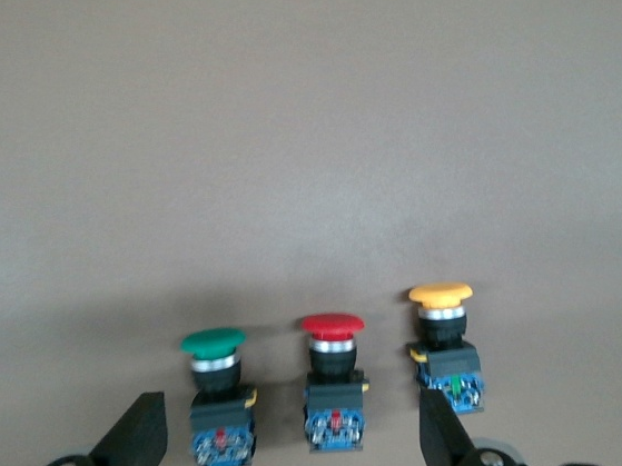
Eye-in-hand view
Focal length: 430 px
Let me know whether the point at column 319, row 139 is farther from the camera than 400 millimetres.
nope
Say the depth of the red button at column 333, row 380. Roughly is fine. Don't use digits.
two hundred fifty-six millimetres
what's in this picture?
three mushroom-shaped push buttons, one green, one red and one yellow, are lying on a plain greyish surface, with dark gripper fingers at the bottom edge.
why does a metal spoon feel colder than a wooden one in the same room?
metal conducts heat away from your hand faster than wood does.
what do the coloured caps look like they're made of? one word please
plastic
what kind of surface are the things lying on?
a plain, smooth greyish surface
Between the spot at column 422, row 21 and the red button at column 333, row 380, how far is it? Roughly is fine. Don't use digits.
two hundred forty-five millimetres
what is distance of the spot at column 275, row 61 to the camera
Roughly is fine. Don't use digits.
two hundred eighty-six millimetres
